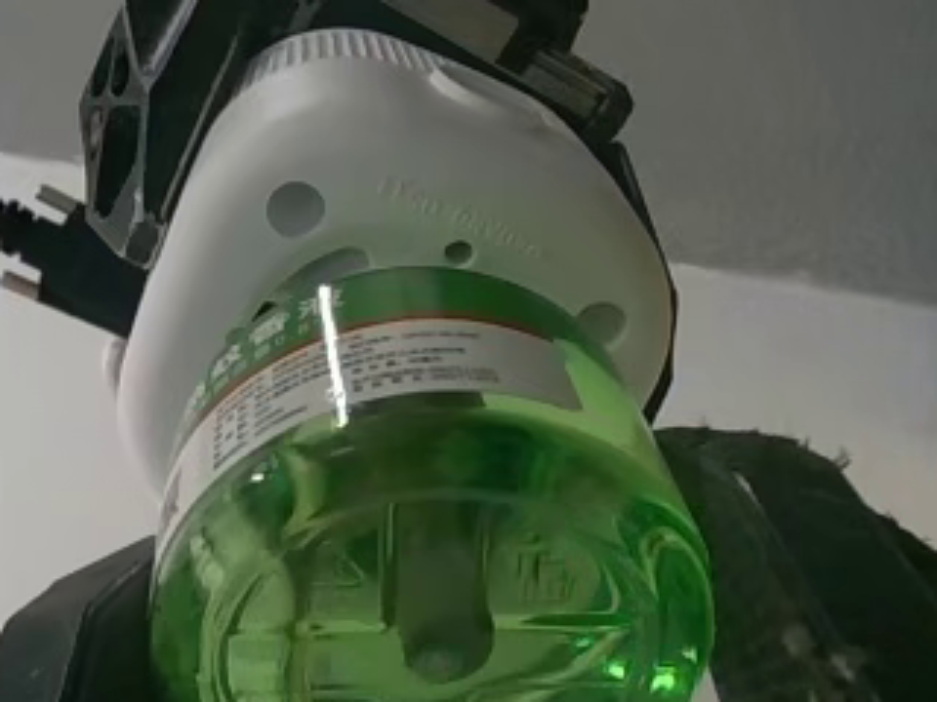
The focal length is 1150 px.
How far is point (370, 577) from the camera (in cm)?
8.3
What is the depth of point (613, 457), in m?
0.080
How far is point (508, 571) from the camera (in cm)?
8.4
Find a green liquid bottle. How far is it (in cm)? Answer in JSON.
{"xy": [437, 609], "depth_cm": 8.4}
